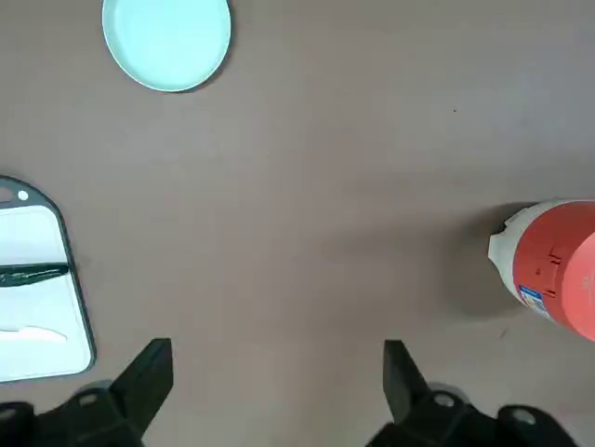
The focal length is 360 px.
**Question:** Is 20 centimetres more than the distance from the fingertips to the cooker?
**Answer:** No

